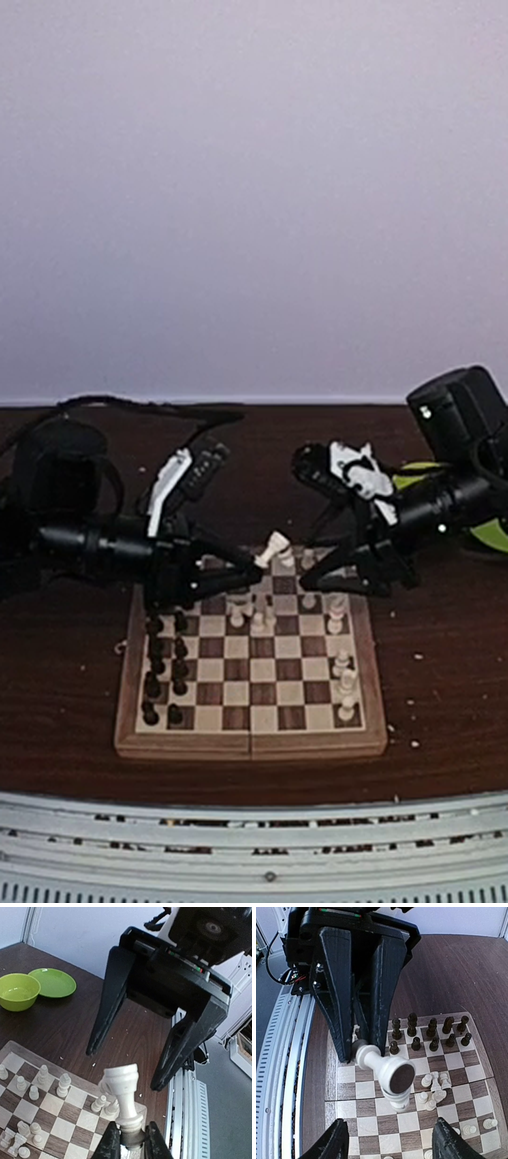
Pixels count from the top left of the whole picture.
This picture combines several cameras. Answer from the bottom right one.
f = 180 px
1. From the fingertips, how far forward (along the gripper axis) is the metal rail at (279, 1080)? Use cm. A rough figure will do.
It's 18 centimetres.
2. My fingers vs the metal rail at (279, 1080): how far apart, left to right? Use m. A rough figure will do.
About 0.22 metres to the left, I think.
